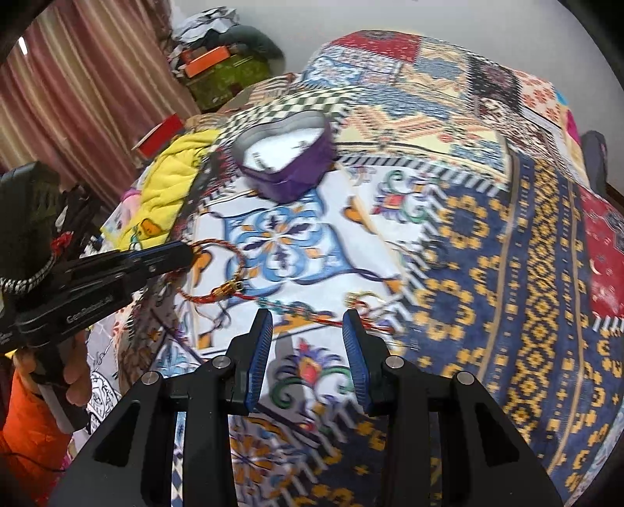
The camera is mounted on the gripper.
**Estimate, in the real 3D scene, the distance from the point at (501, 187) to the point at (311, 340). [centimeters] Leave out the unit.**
18.3

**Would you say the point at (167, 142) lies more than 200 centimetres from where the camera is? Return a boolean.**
False

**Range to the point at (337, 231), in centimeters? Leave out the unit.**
16.9

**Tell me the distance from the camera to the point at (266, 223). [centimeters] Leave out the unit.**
19.0

